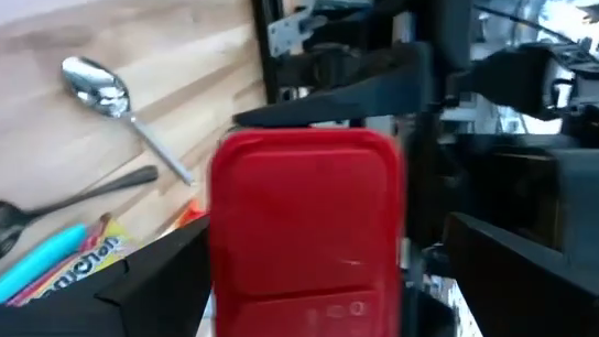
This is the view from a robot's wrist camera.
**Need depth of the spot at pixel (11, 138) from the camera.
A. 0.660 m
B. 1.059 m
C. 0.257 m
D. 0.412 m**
C

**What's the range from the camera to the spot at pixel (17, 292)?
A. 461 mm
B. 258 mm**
B

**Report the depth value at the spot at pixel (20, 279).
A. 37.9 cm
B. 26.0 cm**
B

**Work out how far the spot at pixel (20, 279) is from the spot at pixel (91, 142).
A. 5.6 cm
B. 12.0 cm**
B

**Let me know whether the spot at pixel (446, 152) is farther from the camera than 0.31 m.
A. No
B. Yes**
A

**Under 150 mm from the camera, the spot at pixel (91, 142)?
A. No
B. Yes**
A

